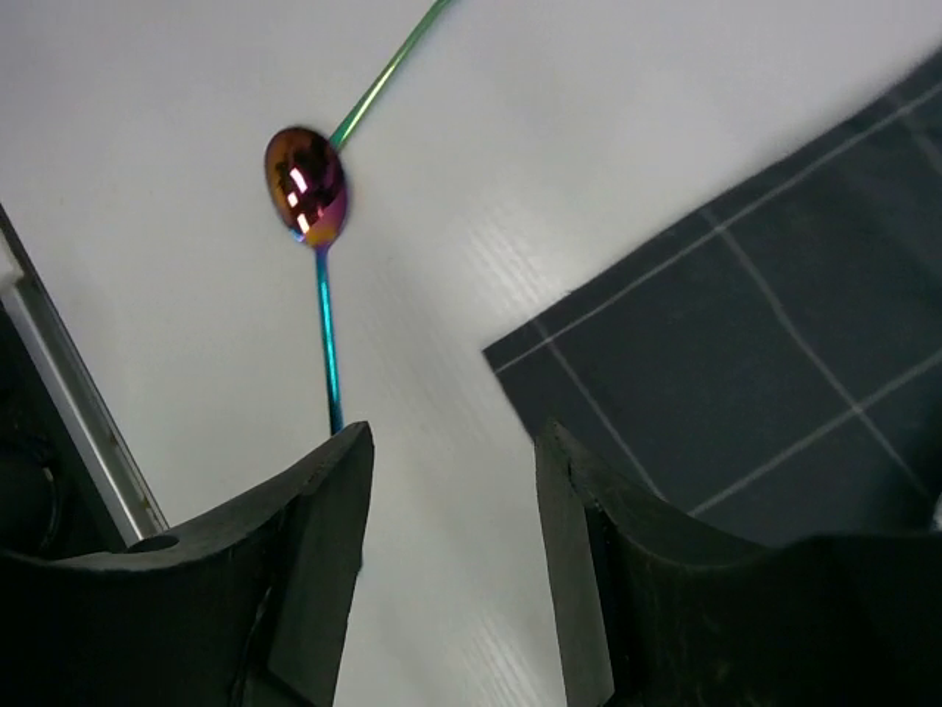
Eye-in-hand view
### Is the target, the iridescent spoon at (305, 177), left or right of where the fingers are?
left

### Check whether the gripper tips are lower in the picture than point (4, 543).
no

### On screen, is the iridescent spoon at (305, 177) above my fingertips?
yes

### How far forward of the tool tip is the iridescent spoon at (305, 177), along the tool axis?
149 millimetres

